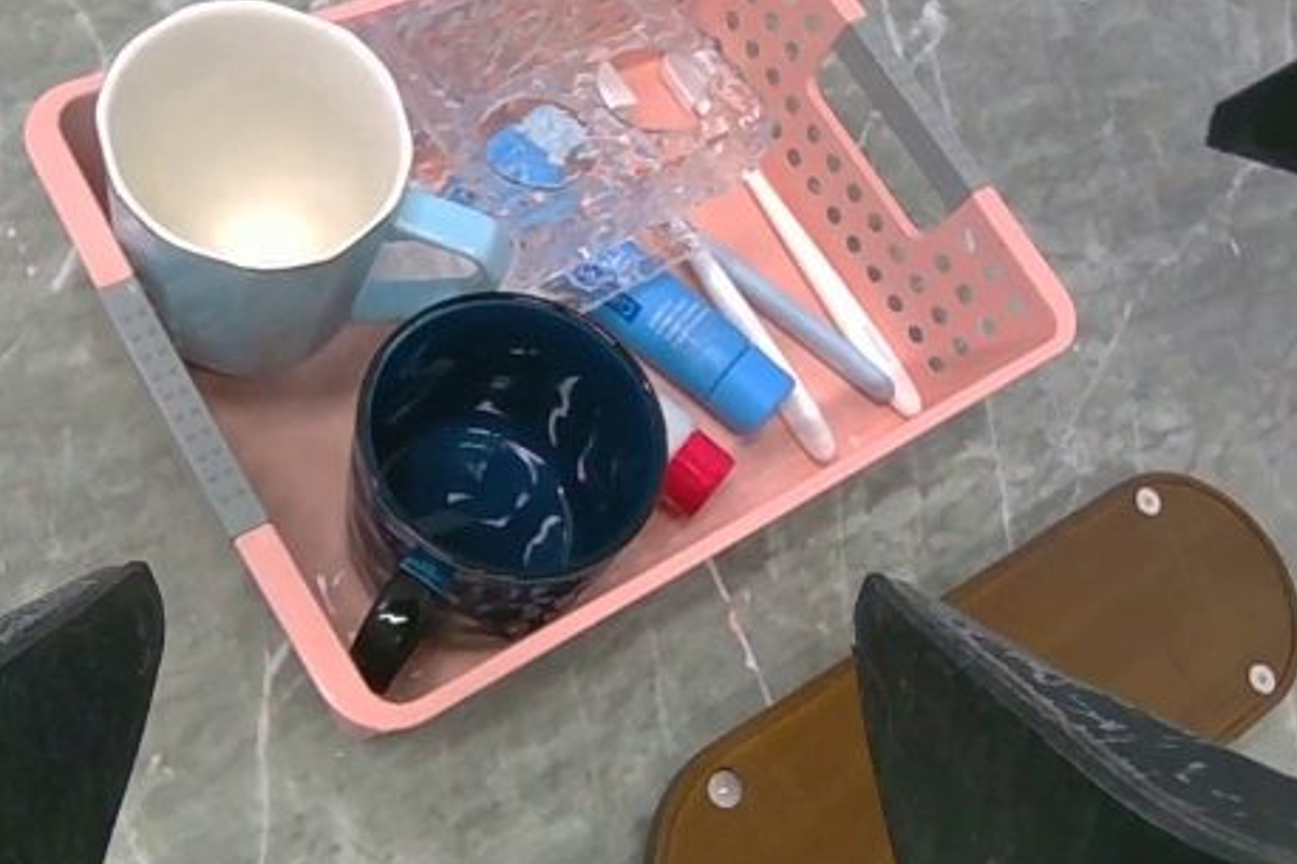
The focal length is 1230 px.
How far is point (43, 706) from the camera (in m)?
0.12
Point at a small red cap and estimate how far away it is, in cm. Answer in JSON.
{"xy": [700, 463], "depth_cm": 42.7}
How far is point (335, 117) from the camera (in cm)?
34.5
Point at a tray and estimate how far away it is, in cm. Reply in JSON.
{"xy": [958, 290], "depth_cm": 45.8}
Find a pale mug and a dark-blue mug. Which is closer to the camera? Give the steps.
Pale mug: at (250, 109), depth: about 33.9 cm
Dark-blue mug: at (508, 417), depth: about 40.4 cm
Compare the depths: 33.9 < 40.4
Closer: pale mug
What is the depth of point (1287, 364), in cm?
57.7
